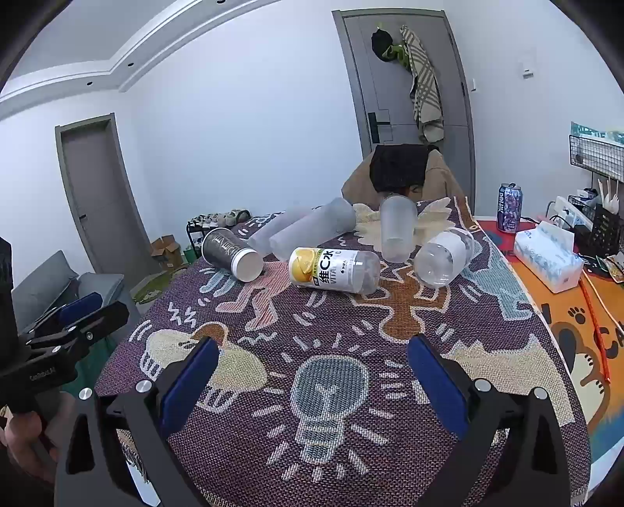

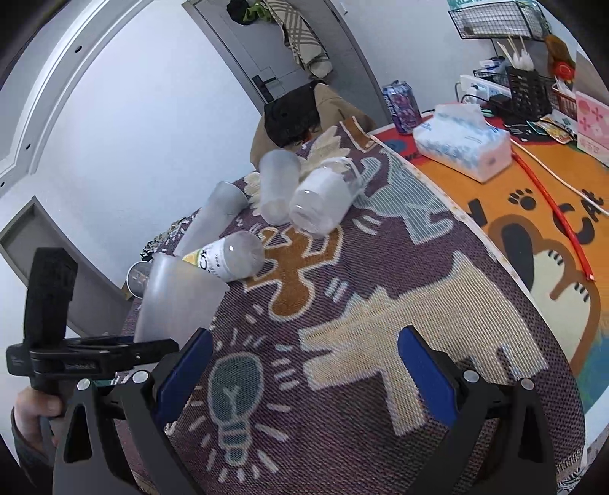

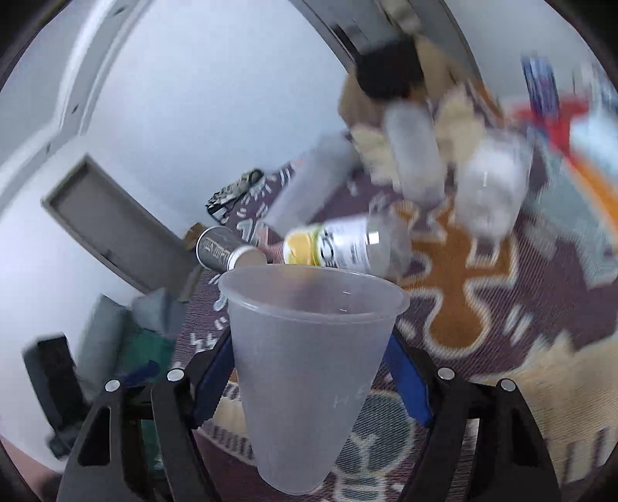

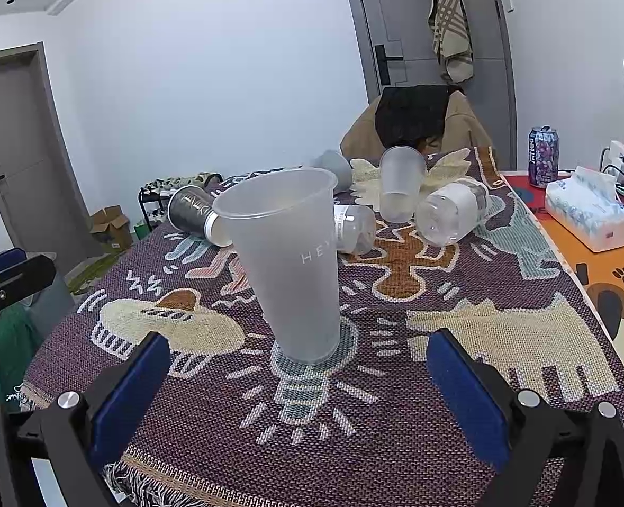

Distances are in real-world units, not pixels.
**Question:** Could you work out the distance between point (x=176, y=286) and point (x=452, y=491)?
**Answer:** Looks like 0.402 metres.

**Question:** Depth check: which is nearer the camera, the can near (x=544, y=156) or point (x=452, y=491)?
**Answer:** Going with point (x=452, y=491).

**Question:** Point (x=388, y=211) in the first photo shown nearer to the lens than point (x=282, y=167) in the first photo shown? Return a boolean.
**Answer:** true

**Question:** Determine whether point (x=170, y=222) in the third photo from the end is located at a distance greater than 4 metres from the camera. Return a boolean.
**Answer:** false

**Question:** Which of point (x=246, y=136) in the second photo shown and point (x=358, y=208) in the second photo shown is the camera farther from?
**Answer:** Probably point (x=246, y=136) in the second photo shown.

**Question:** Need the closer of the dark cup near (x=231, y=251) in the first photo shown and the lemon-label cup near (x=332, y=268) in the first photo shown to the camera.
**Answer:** The closer one is the lemon-label cup.

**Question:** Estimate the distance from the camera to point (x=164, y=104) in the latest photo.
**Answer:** Approximately 1.893 metres.

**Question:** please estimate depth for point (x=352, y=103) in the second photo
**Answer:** 1.425 metres.

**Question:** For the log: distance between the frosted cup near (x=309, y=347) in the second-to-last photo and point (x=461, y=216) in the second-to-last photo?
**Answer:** Roughly 0.204 metres in a straight line.

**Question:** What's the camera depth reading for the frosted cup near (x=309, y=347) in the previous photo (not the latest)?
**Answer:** Its depth is about 0.069 metres.

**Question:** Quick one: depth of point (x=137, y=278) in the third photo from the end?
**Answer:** That's 0.394 metres.

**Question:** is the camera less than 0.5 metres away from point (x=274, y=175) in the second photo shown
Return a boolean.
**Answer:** true

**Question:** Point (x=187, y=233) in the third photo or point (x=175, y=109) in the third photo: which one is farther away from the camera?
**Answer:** Point (x=187, y=233) in the third photo is deeper.

